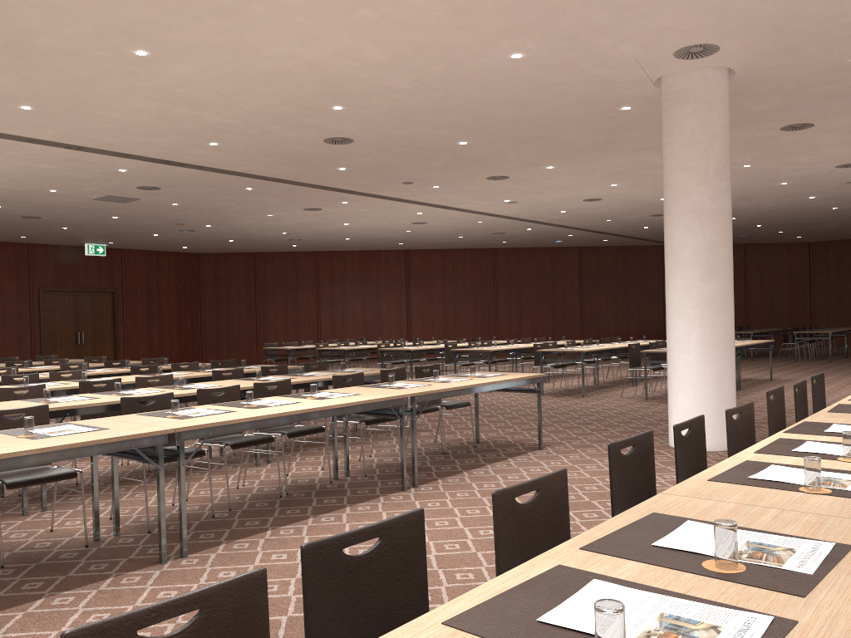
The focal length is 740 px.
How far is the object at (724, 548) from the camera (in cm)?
182.8
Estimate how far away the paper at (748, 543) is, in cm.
199.7
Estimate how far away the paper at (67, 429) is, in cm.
459.4
